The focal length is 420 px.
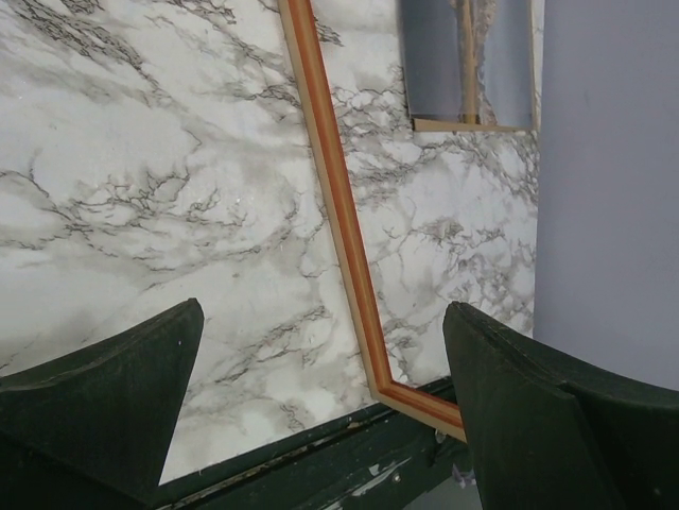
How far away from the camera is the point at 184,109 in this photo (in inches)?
11.78

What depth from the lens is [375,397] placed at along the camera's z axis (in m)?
0.460

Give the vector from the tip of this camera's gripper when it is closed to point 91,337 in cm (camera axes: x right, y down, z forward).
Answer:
(-15.3, 3.0, 11.3)

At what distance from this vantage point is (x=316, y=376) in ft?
1.327

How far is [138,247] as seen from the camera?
0.281 metres

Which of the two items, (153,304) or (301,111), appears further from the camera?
(301,111)

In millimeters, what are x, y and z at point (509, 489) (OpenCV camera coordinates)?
(38, 53, 94)

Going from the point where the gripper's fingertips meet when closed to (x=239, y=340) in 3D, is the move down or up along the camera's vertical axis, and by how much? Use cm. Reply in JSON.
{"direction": "down", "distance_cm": 4.7}

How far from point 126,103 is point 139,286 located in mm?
121

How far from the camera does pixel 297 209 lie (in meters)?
0.378

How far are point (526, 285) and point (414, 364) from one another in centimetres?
37.4

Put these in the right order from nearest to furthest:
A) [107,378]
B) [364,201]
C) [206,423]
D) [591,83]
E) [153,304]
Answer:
[107,378] → [153,304] → [206,423] → [364,201] → [591,83]

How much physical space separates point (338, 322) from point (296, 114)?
20.4cm

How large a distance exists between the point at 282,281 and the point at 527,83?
637 millimetres

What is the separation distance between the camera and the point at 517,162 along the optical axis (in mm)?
731

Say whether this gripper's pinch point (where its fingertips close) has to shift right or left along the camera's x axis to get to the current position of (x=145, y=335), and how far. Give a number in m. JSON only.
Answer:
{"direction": "left", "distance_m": 0.045}

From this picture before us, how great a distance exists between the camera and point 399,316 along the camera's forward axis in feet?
1.631

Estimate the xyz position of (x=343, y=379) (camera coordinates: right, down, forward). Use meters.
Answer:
(0.001, 0.124, 0.431)

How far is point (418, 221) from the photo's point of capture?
0.517m

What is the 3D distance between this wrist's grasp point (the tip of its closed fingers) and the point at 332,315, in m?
0.270

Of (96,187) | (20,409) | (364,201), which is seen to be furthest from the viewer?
(364,201)

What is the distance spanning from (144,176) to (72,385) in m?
0.234

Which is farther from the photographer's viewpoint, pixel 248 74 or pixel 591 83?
pixel 591 83

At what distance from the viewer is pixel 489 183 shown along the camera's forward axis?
2.147 ft

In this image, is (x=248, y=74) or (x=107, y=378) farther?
(x=248, y=74)

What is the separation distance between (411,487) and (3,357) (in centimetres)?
46.6

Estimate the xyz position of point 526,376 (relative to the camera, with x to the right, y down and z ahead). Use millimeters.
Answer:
(38, 24, 85)
